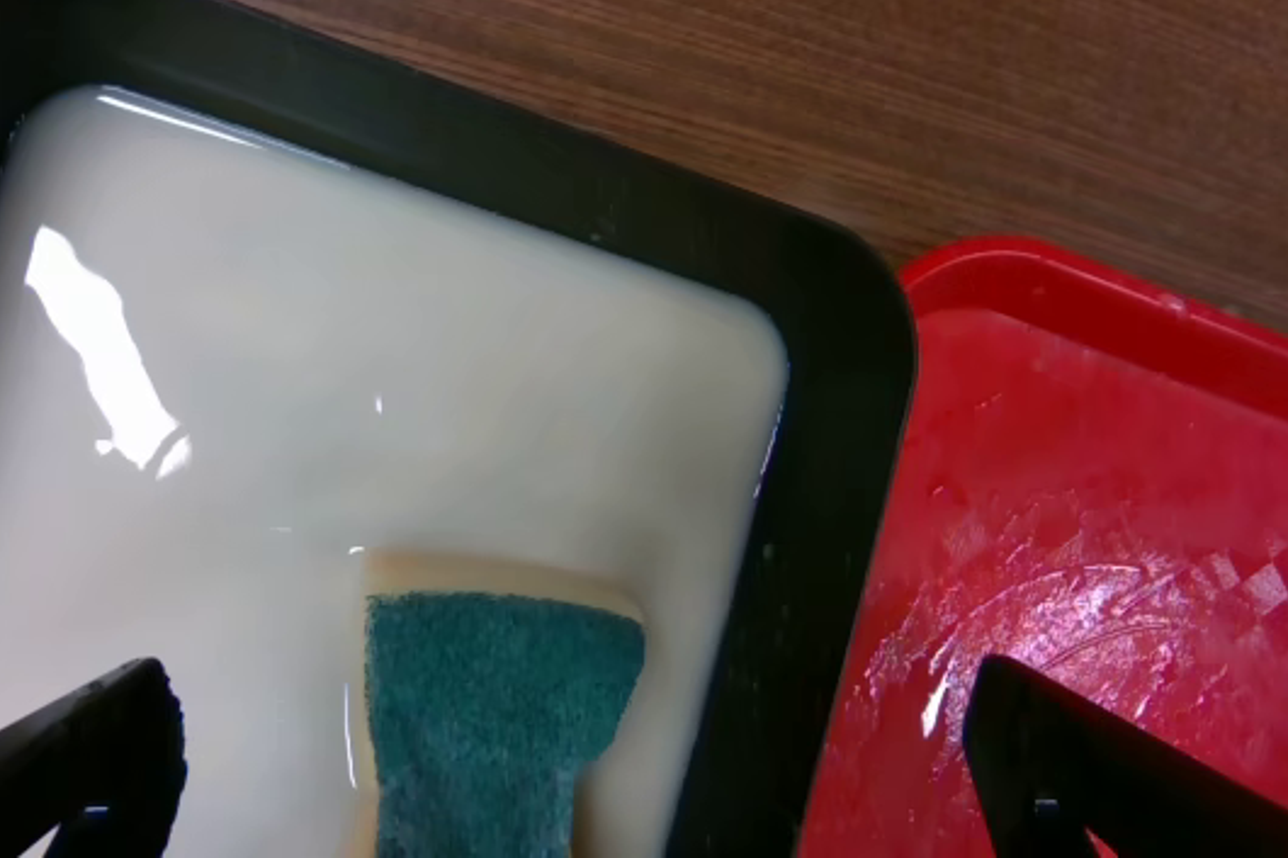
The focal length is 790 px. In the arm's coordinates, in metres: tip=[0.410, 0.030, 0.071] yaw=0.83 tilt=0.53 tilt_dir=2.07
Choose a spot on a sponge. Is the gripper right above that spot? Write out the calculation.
Sponge: at (501, 640)
Spot straight below the gripper: (516, 618)
Error right in the image ≈ -0.002 m
Error up in the image ≈ -0.003 m
Image right, in the arm's axes = (cos(yaw), sin(yaw)) = (cos(0.83), sin(0.83)) = (0.675, 0.738)
Image up, in the arm's axes = (-sin(yaw), cos(yaw)) = (-0.738, 0.675)
Move = error right × image right + error up × image up = -0.002 × (0.675, 0.738) + (-0.003) × (-0.738, 0.675) = (0.001, -0.004) m
New position = tip + move = (0.410, 0.030) + (0.001, -0.004) = (0.411, 0.026) m
Length of the move = √(0.001² + (-0.004)²) = 0.004 m
Lined up (within 0.02 m)? 0.004 < 0.02, so yes
